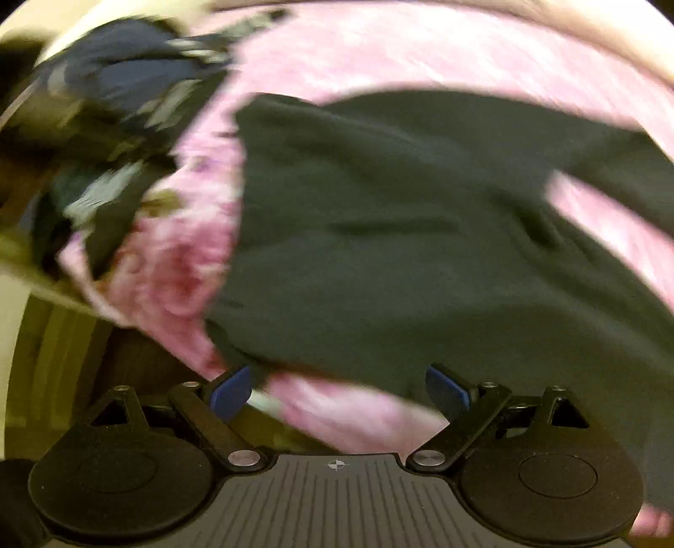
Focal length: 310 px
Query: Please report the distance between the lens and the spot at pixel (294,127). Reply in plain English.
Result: Its depth is about 305 millimetres.
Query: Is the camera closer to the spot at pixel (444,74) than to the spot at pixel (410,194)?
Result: no
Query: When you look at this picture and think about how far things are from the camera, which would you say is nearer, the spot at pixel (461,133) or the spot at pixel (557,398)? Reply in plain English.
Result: The spot at pixel (557,398) is nearer.
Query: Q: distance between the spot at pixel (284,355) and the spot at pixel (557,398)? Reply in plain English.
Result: About 198 millimetres apart.
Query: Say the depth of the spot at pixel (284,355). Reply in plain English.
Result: The spot at pixel (284,355) sits about 238 millimetres away.
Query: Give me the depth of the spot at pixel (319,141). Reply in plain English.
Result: About 289 millimetres.
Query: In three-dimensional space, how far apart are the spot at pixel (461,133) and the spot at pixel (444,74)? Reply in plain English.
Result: Roughly 129 millimetres in a straight line.
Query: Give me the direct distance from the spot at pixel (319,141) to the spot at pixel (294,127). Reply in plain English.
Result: They're about 41 millimetres apart.
